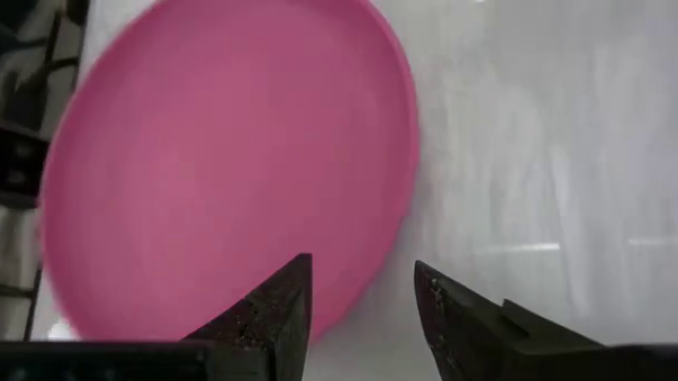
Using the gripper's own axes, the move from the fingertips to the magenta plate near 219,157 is 7 centimetres to the left, 1 centimetre up and 9 centimetres forward.
